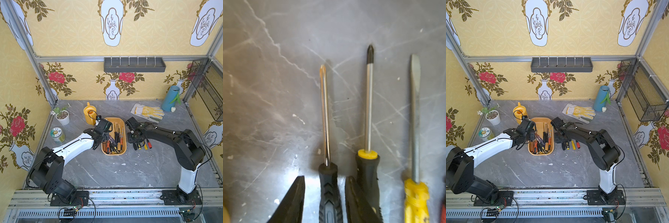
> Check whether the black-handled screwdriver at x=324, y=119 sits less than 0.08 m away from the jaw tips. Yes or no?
yes
